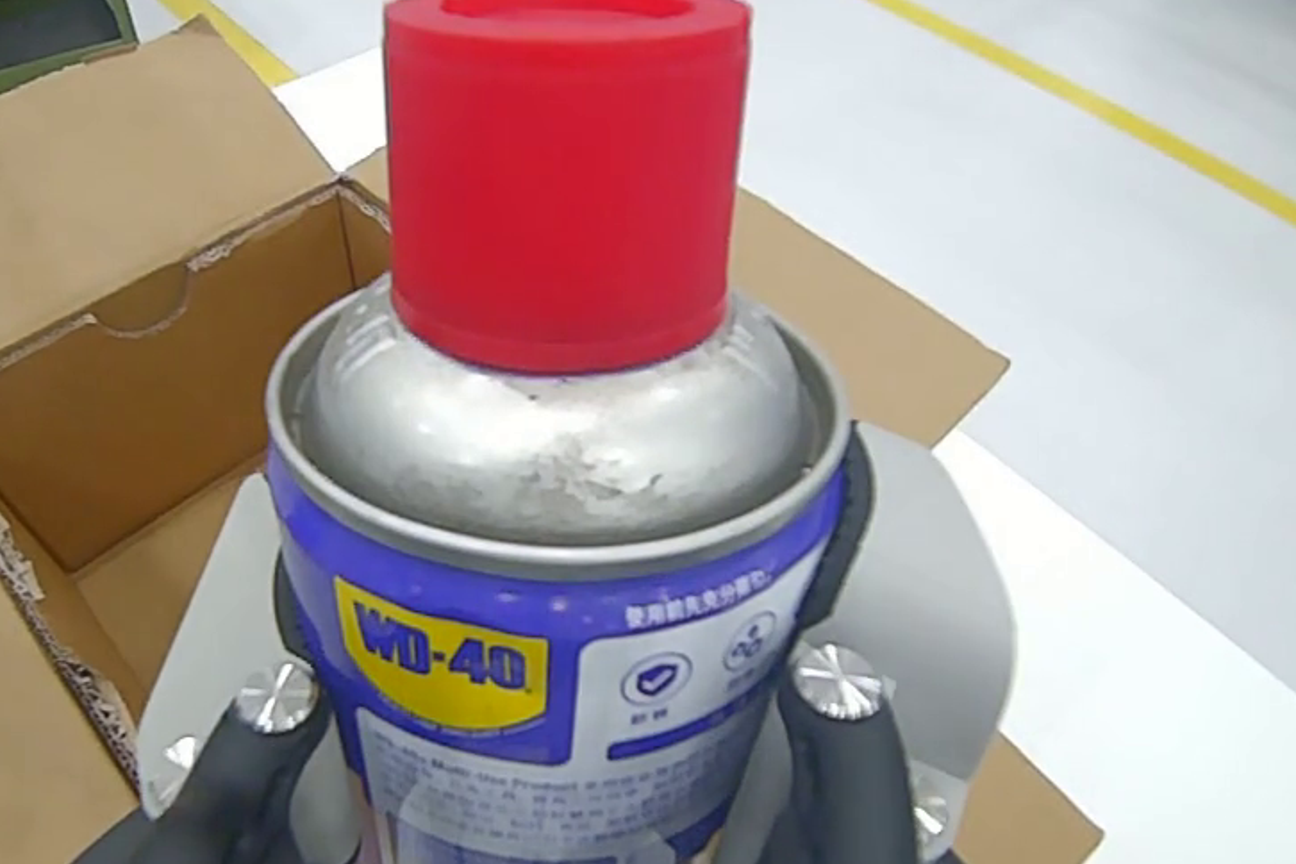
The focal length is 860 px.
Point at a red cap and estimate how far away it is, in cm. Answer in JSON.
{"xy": [564, 127], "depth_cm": 6.7}
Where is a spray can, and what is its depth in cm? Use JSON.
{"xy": [557, 475], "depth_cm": 7.6}
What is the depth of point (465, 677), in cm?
8.2
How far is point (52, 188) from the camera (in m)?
0.396
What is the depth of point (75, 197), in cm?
39.7
